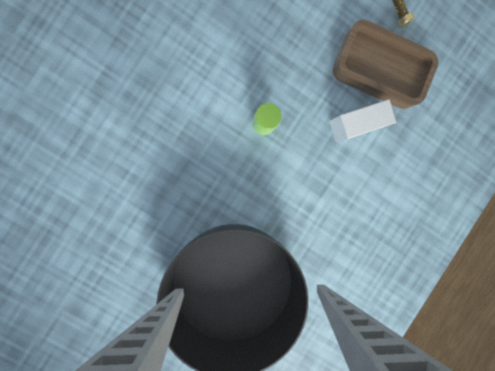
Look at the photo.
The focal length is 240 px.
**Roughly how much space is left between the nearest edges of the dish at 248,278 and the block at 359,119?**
10.1 cm

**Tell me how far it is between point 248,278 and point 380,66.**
22.2 cm

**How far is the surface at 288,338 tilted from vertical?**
3°

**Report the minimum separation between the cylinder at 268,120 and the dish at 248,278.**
7.8 cm

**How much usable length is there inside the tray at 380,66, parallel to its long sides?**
7.3 cm

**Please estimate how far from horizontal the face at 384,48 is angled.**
1°

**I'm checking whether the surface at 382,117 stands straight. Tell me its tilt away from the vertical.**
90°

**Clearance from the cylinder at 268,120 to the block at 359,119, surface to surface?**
5.0 cm

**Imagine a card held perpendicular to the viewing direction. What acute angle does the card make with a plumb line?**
85°

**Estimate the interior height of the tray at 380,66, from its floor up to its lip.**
0.8 cm

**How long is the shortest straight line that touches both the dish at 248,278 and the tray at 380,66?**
14.9 cm

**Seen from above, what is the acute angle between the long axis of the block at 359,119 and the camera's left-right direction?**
19°

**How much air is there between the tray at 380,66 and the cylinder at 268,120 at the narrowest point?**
6.7 cm

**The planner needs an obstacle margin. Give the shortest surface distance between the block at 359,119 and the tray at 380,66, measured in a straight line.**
0.8 cm

